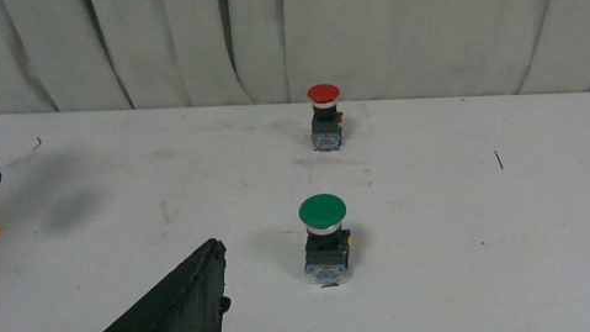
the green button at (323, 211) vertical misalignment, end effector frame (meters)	down by 0.183
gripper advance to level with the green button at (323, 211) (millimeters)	231
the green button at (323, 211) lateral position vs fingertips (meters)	left by 0.043
